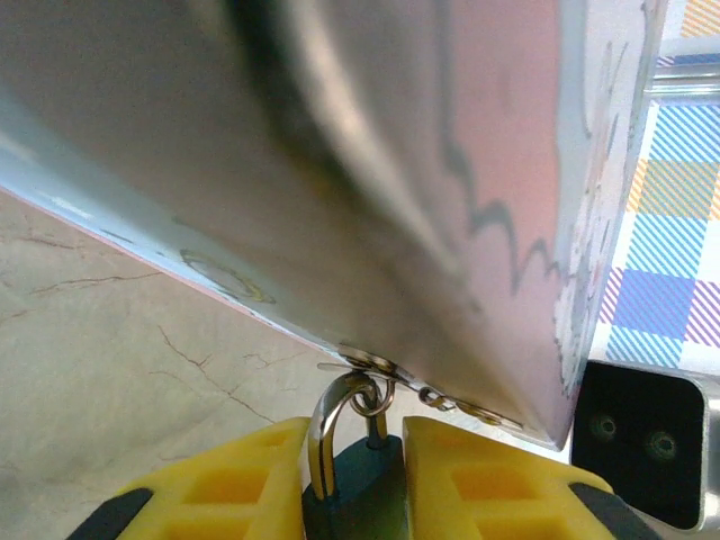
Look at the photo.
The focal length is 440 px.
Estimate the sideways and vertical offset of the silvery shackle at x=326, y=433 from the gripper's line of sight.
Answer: 6 millimetres to the left, then 12 millimetres up
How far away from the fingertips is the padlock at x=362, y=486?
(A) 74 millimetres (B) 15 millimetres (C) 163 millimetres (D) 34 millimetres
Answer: B
